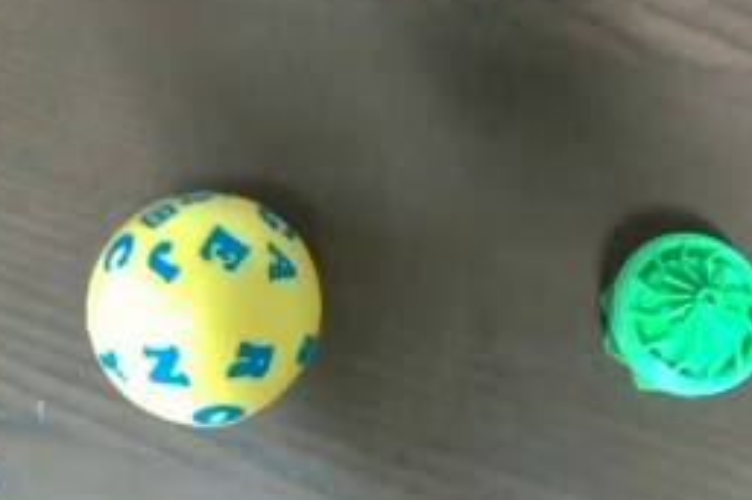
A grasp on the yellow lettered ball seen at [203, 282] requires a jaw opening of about 6.2 centimetres.
